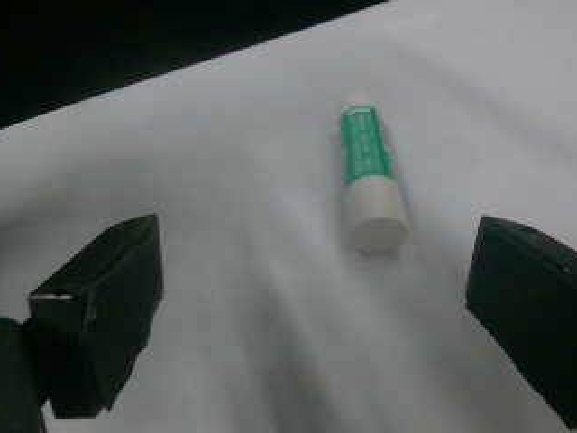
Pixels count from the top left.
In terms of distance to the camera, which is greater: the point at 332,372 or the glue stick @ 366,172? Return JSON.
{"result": "glue stick @ 366,172"}
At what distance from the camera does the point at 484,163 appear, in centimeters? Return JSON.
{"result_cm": 21.3}
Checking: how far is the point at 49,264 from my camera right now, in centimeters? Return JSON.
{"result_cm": 19.9}
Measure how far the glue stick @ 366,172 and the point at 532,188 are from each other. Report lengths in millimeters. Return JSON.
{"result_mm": 88}
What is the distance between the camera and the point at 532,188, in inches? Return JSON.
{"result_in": 7.8}
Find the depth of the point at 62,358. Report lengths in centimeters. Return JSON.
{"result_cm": 6.3}
